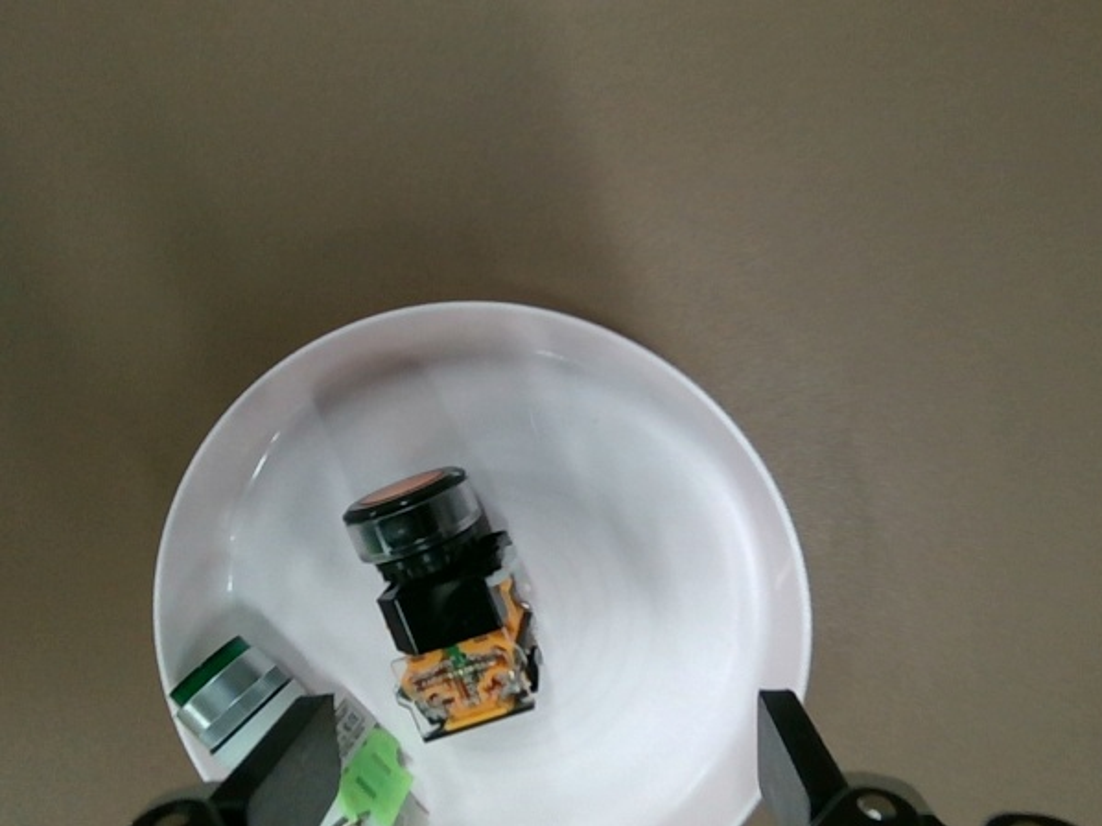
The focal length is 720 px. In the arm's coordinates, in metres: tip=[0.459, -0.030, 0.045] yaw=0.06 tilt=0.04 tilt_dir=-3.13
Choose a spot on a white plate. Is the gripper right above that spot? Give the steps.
White plate: pixel (640, 507)
Going straight down, the gripper lands at: (563, 626)
Gap right in the picture ≈ 0.023 m
Gap up in the picture ≈ 0.036 m
Picture right, in the arm's axes = (cos(yaw), sin(yaw)) = (cos(0.06), sin(0.06)) = (0.998, 0.060)
Picture up, in the arm's axes = (-sin(yaw), cos(yaw)) = (-0.060, 0.998)
Move = gap right * picture right + gap up * picture up = 0.023 * (0.998, 0.060) + 0.036 * (-0.060, 0.998) = (0.021, 0.037) m
Goal = tip + move = (0.459, -0.030) + (0.021, 0.037) = (0.480, 0.007) m
Distance to move = sqrt(0.021^2 + 0.037^2) = 0.043 m
Lined up (within 0.02 m)? 0.043 >= 0.02, so no
